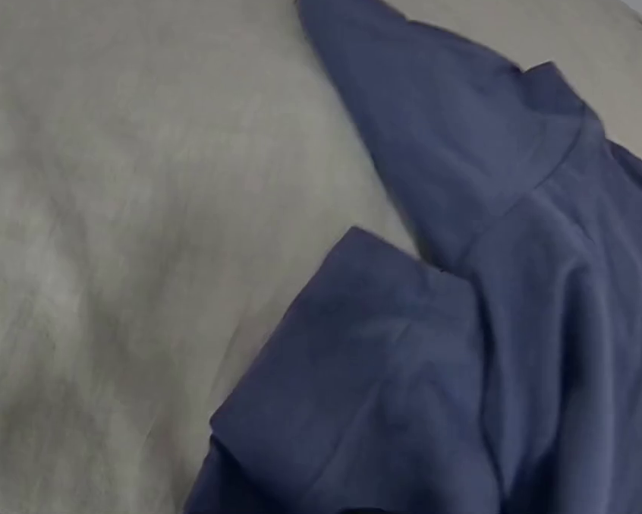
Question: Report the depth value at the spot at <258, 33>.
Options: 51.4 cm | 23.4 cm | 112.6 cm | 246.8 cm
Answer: 23.4 cm

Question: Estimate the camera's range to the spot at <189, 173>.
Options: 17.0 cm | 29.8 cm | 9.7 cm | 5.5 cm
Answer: 17.0 cm

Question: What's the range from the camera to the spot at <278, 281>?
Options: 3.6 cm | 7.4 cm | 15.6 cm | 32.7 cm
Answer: 15.6 cm

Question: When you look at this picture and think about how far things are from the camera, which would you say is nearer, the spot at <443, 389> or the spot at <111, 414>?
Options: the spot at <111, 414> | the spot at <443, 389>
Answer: the spot at <111, 414>

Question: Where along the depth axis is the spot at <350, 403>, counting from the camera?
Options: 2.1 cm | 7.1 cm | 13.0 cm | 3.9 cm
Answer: 13.0 cm

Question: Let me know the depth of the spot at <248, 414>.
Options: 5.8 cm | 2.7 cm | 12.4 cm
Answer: 12.4 cm

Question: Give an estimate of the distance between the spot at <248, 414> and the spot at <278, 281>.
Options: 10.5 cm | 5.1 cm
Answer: 5.1 cm

